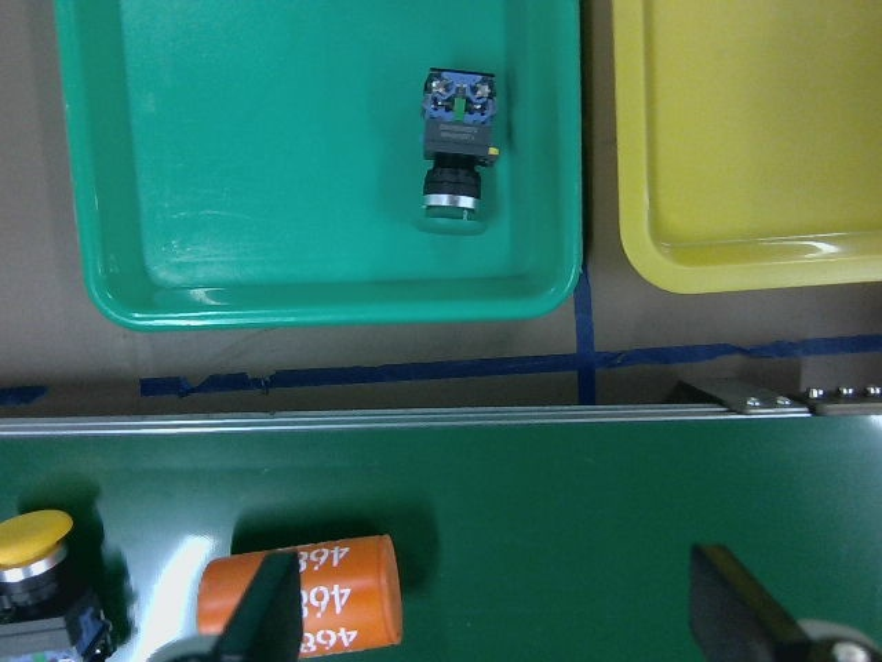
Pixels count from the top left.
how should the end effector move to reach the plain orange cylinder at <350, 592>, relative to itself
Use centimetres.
left by 5.1 centimetres / down by 6.2 centimetres / forward by 9.9 centimetres
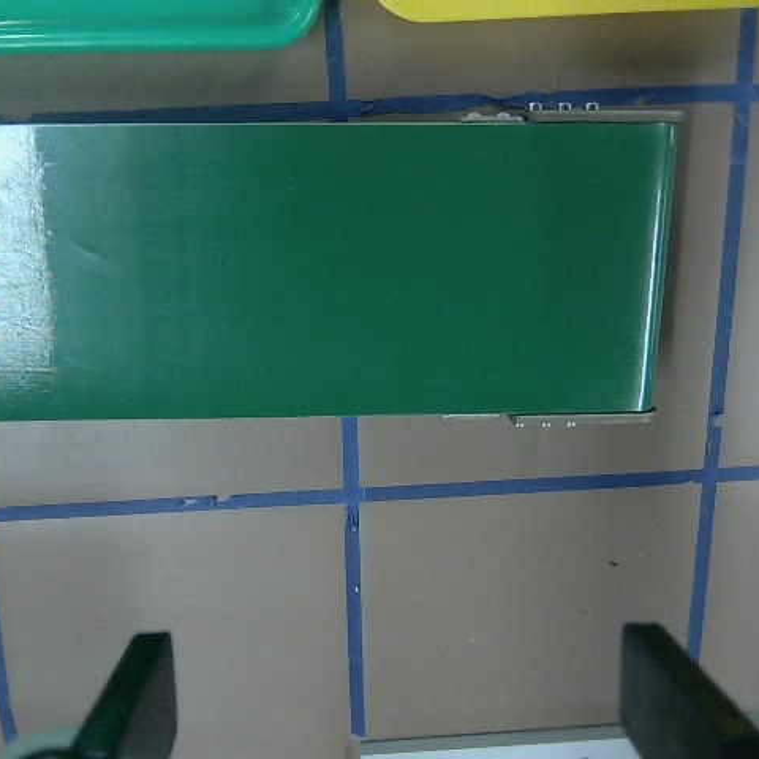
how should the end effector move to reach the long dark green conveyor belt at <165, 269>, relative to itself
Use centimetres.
left by 10.0 centimetres / up by 8.9 centimetres / forward by 22.4 centimetres
